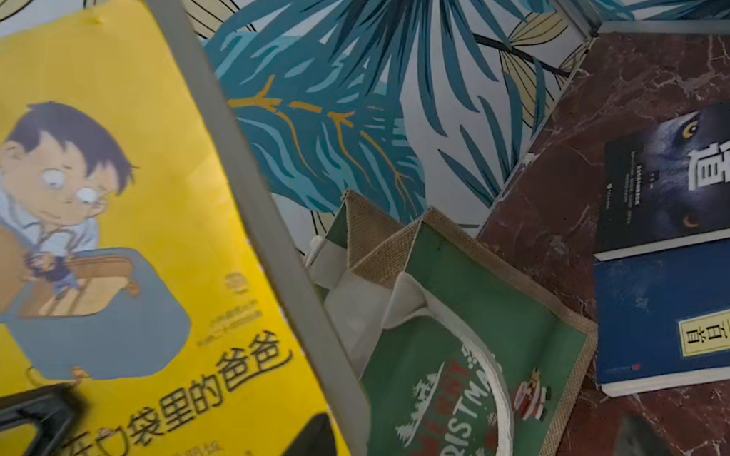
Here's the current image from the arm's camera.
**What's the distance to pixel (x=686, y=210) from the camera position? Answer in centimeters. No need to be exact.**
Approximately 40 centimeters.

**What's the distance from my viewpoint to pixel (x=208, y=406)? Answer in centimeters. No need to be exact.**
Approximately 24 centimeters.

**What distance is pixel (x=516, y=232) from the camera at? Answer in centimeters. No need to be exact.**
Approximately 61 centimeters.

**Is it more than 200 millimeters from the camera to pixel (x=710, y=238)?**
Yes.

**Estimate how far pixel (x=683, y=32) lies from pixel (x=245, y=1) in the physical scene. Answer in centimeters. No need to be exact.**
Approximately 52 centimeters.

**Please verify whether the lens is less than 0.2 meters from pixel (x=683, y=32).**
No.

